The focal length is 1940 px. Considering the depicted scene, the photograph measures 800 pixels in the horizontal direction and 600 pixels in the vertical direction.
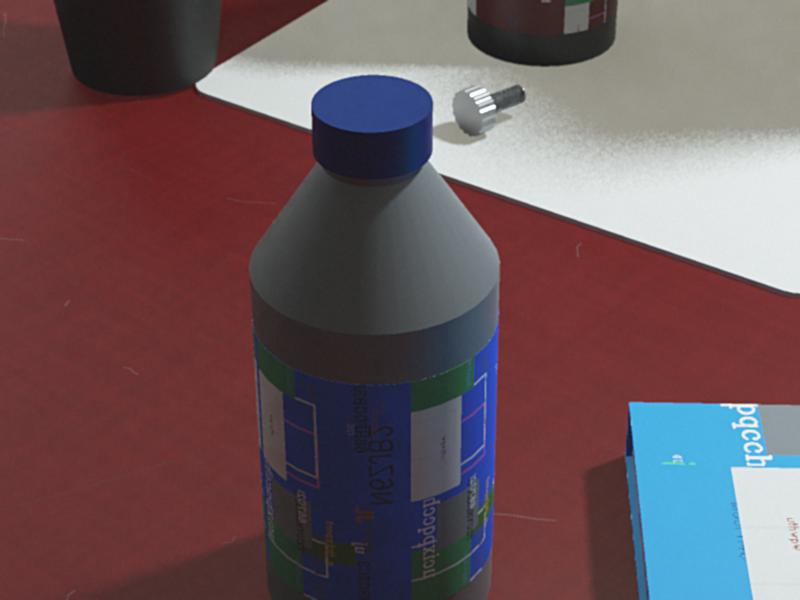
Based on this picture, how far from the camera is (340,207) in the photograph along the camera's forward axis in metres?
0.476

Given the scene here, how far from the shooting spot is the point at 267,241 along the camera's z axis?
497 mm

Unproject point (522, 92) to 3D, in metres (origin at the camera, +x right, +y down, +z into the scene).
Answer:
(0.049, -0.083, 0.778)

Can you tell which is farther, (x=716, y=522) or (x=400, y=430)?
(x=716, y=522)

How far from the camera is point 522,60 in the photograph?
0.822m

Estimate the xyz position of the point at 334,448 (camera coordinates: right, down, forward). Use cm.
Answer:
(-1.7, 3.8, 49.7)

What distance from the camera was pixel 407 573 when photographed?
1.706ft

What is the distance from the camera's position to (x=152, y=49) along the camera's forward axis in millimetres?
789

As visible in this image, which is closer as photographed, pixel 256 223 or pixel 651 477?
pixel 651 477

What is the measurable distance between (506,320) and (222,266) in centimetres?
10.6

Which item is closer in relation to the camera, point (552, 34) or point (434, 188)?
point (434, 188)

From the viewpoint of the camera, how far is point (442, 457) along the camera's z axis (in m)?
0.503

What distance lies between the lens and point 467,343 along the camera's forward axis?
48.9cm

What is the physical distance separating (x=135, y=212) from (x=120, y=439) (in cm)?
13.9

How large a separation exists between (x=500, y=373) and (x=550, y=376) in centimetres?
1.7

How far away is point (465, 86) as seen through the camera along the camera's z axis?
0.808 meters

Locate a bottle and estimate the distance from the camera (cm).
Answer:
[376, 363], 48.0 cm

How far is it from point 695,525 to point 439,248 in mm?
124
